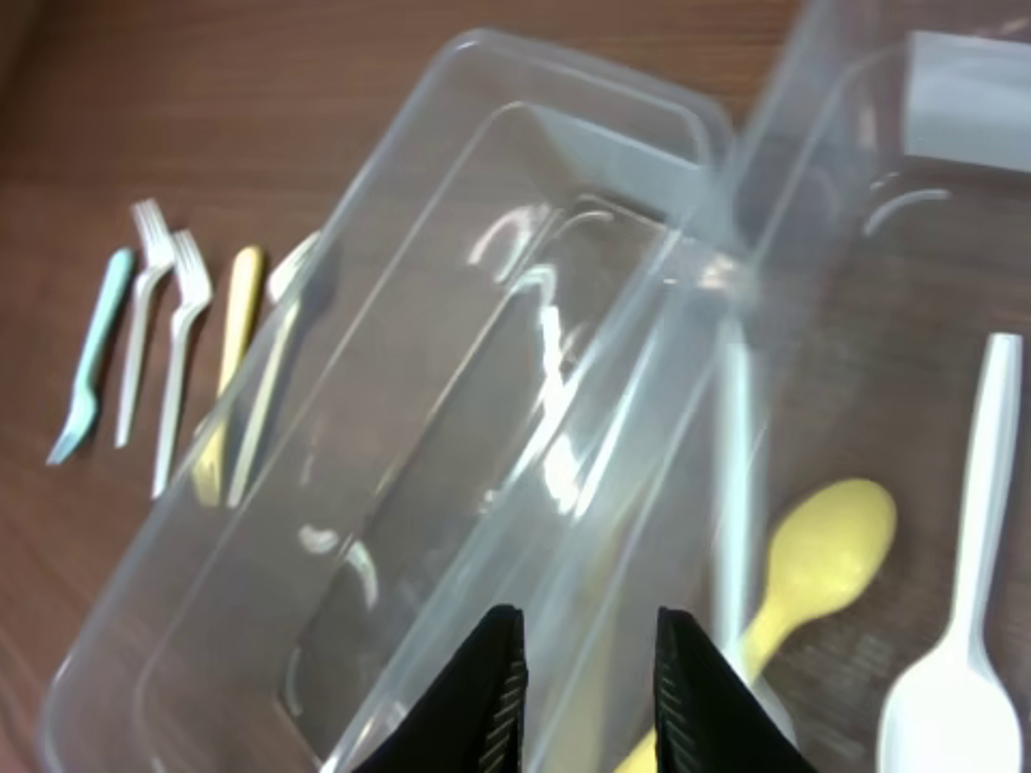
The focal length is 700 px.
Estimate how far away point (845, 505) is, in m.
0.249
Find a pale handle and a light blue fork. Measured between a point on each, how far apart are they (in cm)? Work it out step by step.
Pale handle: at (997, 389), depth ~ 23.0 cm
Light blue fork: at (82, 417), depth ~ 46.7 cm
Difference in the image plane ~ 47.8 cm
Depth difference = 46.7 - 23.0 = 23.7 cm
Straight-line distance = sqrt(difference in the image plane**2 + depth difference**2) = sqrt(47.8**2 + 23.7**2) = 53.4 cm
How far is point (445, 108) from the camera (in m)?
0.262
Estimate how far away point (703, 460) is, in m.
0.276
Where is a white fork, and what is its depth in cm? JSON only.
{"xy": [196, 286], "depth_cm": 45.5}
